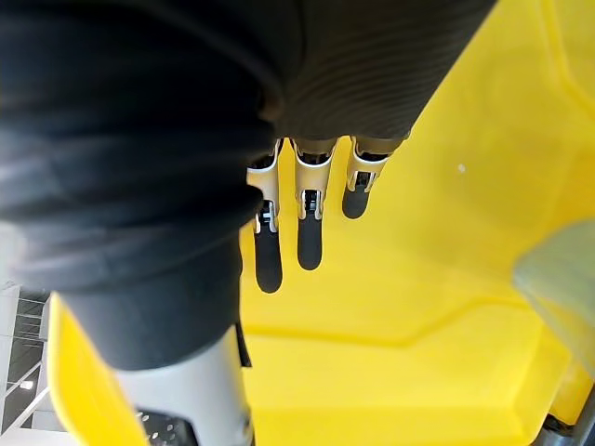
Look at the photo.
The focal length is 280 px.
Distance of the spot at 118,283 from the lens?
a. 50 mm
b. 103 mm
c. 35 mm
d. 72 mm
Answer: a
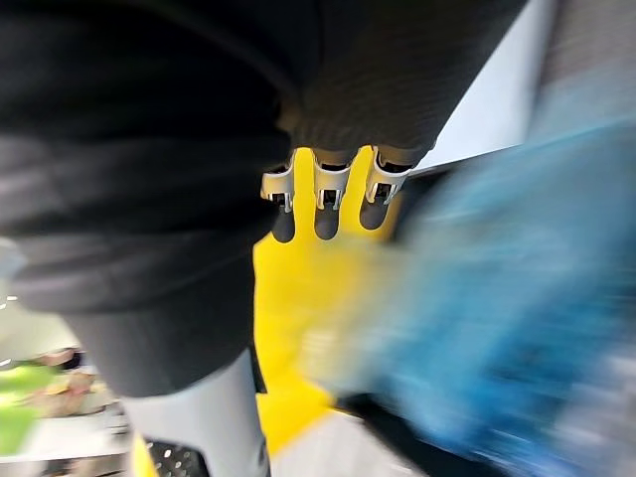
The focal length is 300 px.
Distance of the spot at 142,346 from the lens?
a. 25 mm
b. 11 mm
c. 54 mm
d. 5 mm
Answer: c
